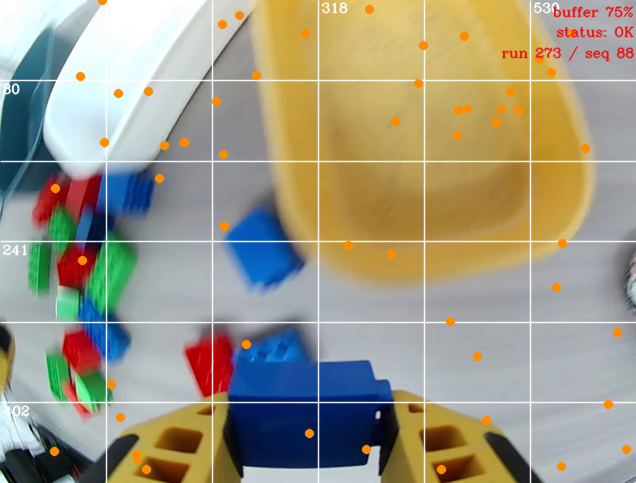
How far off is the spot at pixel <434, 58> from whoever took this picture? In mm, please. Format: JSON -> {"answer_mm": 193}
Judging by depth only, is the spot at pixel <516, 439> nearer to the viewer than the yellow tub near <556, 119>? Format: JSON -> {"answer": false}
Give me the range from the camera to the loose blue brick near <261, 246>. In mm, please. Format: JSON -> {"answer_mm": 194}
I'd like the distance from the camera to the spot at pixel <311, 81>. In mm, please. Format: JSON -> {"answer_mm": 212}
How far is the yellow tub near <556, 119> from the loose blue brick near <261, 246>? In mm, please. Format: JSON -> {"answer_mm": 191}
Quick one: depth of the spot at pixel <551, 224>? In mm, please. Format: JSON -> {"answer_mm": 136}
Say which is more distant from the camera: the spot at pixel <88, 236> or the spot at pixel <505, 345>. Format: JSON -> {"answer": "spot at pixel <88, 236>"}
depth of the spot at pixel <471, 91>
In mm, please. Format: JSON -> {"answer_mm": 188}
